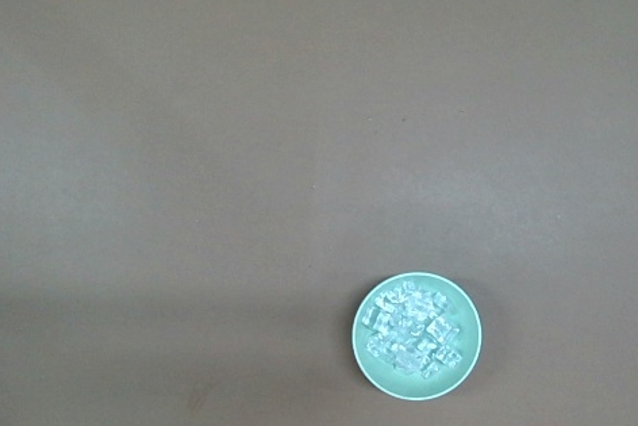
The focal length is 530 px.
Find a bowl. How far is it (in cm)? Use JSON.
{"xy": [408, 387], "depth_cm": 57.5}
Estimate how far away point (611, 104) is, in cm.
57.8
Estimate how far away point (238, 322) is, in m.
0.589
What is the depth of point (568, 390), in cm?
60.6
